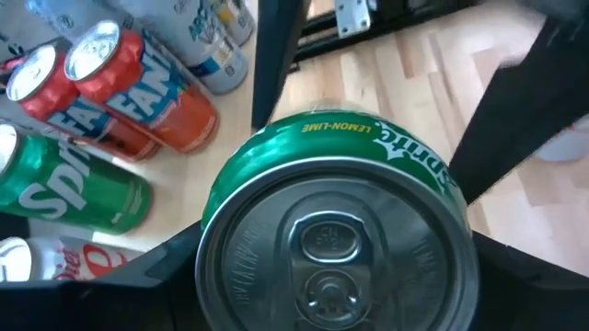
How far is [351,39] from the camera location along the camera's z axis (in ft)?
1.560

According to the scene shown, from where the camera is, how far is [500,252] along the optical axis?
70mm

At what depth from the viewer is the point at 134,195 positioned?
0.283m

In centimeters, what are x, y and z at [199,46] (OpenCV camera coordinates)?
(-9.0, -11.2, 27.2)

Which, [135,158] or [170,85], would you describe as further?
[135,158]

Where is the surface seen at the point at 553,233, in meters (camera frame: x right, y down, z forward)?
(0.252, 0.065, 0.289)

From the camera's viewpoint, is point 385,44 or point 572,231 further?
point 385,44

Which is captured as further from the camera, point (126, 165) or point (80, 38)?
point (126, 165)

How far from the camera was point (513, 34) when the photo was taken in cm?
38.7

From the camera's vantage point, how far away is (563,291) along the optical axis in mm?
52

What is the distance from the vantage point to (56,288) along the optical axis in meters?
0.035

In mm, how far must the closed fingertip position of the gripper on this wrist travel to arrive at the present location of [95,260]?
152

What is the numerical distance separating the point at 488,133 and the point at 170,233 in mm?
265

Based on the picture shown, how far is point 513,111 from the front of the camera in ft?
0.360

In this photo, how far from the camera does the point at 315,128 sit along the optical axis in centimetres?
6.7

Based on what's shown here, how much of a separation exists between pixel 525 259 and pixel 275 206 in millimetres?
58

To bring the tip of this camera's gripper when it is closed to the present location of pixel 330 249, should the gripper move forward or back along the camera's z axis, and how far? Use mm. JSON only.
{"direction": "back", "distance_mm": 45}

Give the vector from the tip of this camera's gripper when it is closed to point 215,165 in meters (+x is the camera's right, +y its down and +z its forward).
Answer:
(-0.090, -0.022, 0.184)

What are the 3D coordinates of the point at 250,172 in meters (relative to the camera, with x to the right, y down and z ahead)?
(-0.010, 0.001, 0.064)

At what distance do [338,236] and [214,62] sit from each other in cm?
27.1

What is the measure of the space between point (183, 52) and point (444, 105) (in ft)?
1.039

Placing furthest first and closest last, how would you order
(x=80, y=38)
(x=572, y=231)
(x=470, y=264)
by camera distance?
1. (x=572, y=231)
2. (x=80, y=38)
3. (x=470, y=264)

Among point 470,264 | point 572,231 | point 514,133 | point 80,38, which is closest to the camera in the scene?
point 470,264

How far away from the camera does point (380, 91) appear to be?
42.9 centimetres

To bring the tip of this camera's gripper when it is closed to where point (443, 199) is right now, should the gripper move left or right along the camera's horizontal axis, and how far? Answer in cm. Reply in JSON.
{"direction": "right", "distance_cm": 2.0}

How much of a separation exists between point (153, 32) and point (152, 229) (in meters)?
0.181
